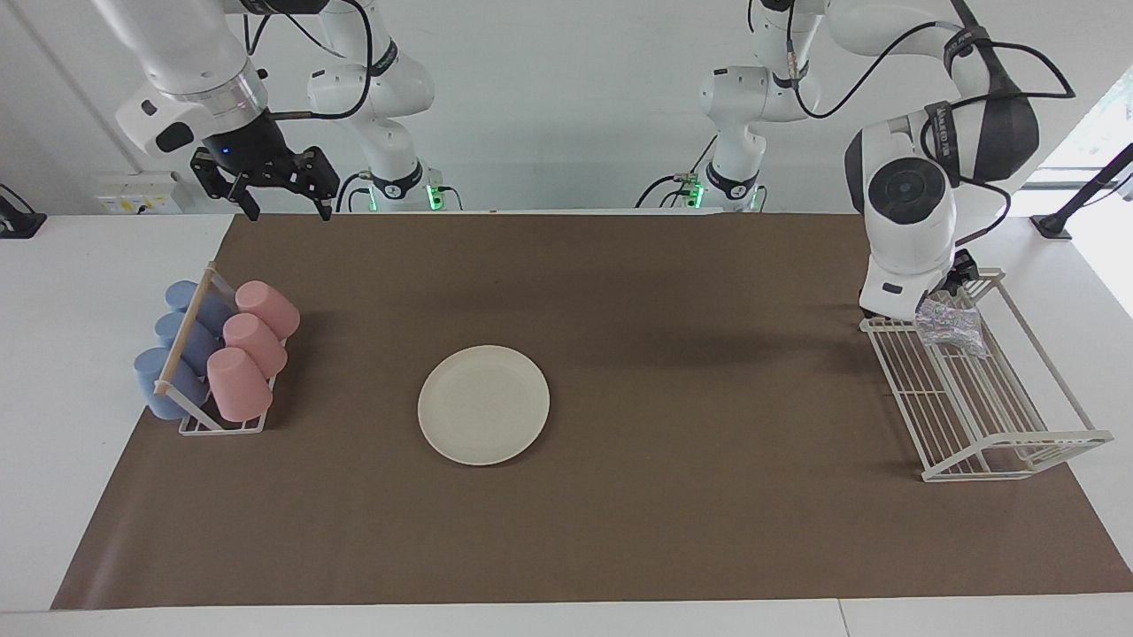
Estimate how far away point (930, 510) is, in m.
0.869
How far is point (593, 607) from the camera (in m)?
0.777
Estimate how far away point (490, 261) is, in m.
1.163
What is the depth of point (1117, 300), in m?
1.143
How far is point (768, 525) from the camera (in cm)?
85.2
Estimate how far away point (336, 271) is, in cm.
113.6
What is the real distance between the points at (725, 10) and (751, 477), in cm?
127.2
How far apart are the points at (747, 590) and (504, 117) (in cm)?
149.9
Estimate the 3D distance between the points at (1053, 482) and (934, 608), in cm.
33.2
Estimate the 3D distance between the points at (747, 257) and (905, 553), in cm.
61.0
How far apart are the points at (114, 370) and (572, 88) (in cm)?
135.6
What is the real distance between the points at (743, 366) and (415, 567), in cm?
65.6
